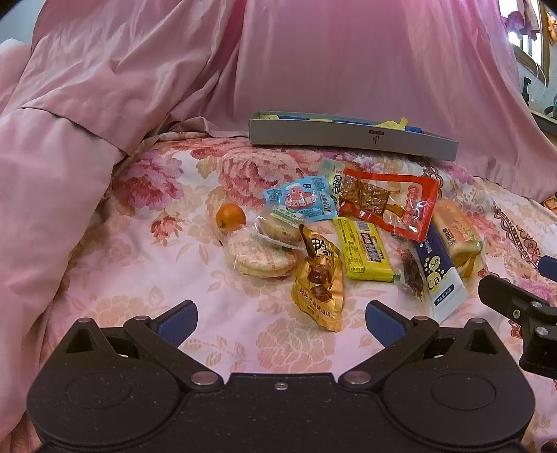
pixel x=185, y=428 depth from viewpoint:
4cm
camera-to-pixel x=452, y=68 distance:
46cm
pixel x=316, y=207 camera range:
33cm
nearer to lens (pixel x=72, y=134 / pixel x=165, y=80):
Pixel x=72, y=134
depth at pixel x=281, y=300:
23cm
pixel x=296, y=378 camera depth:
6cm
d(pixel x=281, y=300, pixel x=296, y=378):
17cm
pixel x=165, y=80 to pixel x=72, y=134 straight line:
20cm
